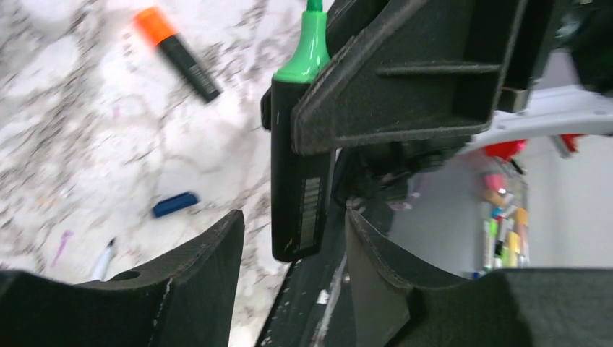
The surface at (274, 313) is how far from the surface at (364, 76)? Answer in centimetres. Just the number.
29.4
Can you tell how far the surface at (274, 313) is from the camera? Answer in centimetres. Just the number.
33.0
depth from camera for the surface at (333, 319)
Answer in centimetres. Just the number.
37.0
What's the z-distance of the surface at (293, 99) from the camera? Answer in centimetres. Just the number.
10.1
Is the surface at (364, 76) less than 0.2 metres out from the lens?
yes
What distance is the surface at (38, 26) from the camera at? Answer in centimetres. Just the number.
26.4
